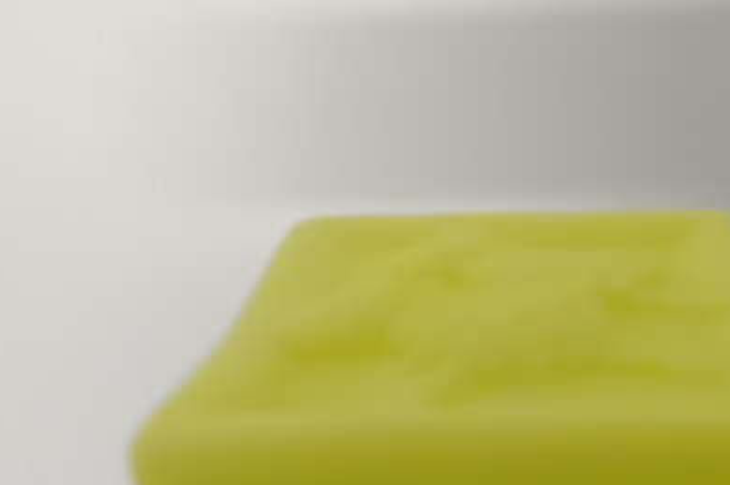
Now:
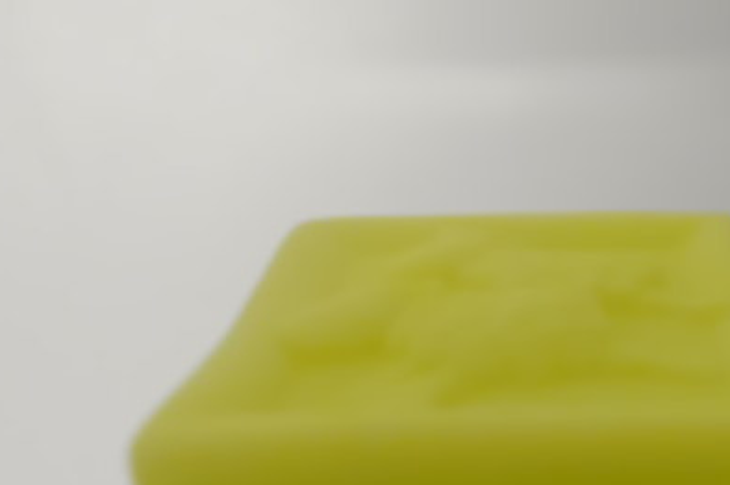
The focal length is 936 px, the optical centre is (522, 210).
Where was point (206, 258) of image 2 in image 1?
[24, 440]
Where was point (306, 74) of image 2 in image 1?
[166, 162]
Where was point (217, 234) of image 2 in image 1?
[38, 404]
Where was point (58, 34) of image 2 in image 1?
out of view
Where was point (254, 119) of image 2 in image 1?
[86, 231]
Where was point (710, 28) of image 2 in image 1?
out of view
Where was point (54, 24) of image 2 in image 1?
out of view
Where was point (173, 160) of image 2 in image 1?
out of view
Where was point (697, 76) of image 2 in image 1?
out of view
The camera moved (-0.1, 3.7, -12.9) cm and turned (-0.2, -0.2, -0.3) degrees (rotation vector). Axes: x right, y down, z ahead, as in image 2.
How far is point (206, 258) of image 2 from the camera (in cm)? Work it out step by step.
In image 1: (24, 440)
Lens distortion: small
With the camera's turn undone = (24, 440) rotated by (0.2, 0.2, 0.3) degrees = (27, 434)
Shift in x = 27 − 206 = -179 px
Pixels from centre = 27 − 522 = -495 px
Depth = (focal length × move right − pixels from centre × move ahead) / shift = (936 × (-0.1) − (-495) × (-12.9)) / (-179) = (-93.6 − 6385.5) / (-179) = -6479.1 / (-179) = 36.2 cm
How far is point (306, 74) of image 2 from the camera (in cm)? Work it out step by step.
In image 1: (166, 162)
Lens distortion: small
With the camera's turn undone = (166, 162) rotated by (0.2, 0.2, 0.3) degrees = (170, 157)
Shift in x = 170 − 306 = -136 px
Pixels from centre = 170 − 522 = -352 px
Depth = (focal length × move right − pixels from centre × move ahead) / shift = (936 × (-0.1) − (-352) × (-12.9)) / (-136) = (-93.6 − 4540.8) / (-136) = -4634.4 / (-136) = 34.1 cm
